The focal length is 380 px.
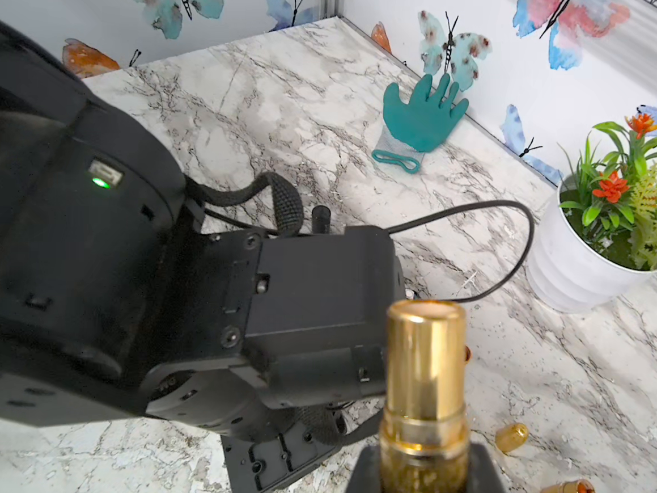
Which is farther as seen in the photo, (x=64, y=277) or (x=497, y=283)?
(x=497, y=283)

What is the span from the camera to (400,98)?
0.577 metres

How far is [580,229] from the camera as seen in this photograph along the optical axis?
0.351m

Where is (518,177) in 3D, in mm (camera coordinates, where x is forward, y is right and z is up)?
(527, 285, 98)

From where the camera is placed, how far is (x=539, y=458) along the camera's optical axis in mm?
316

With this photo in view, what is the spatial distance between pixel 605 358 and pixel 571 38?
1.265 feet

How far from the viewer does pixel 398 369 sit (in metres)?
0.076

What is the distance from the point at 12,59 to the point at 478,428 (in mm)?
365

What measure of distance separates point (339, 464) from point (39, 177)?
287 millimetres

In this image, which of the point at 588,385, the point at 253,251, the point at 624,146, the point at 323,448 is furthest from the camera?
the point at 588,385

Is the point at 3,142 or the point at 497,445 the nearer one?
the point at 3,142

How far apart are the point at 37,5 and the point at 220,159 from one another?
0.287 meters

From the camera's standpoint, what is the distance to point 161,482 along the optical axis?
0.312 m

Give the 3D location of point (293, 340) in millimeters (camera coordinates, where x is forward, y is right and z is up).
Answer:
(133, -10, -29)

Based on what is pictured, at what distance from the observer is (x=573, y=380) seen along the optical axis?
356 mm

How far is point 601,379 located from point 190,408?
0.406 meters

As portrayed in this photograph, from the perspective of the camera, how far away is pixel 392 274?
140mm

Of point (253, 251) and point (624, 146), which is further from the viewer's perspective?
point (624, 146)

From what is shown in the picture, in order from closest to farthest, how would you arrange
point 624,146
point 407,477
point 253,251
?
point 407,477 < point 253,251 < point 624,146

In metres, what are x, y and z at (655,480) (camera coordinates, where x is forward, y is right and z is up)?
(0.302, 0.311, -0.211)

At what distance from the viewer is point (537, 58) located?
498mm

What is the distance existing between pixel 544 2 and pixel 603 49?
0.325ft

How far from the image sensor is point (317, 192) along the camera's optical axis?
1.583ft
